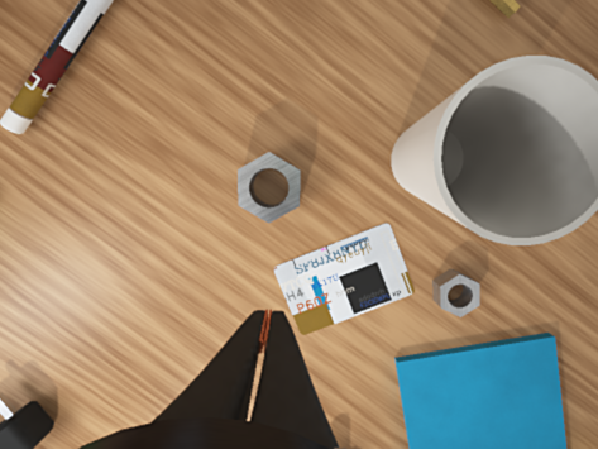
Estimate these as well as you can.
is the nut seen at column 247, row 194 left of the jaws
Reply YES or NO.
YES.

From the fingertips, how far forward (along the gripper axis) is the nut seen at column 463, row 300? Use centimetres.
About 8.8 centimetres.

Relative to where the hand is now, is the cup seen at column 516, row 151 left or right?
Right.

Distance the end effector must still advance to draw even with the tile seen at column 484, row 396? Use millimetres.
About 88 millimetres.

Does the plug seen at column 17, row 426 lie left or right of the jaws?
Left.

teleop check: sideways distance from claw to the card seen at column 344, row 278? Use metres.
Right: 0.045 metres.

